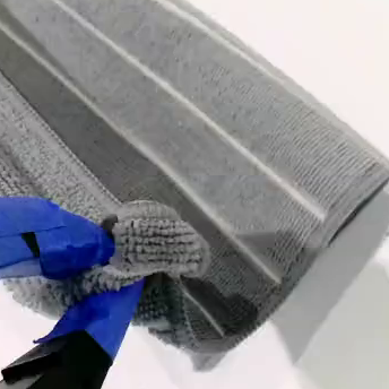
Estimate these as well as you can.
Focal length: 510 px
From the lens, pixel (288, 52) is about 0.180 metres away.
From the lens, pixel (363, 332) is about 0.168 metres away.
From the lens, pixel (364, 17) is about 0.165 metres away.
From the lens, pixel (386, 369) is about 0.164 metres away.
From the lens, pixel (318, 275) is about 0.174 metres away.
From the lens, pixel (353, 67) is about 0.171 metres away.
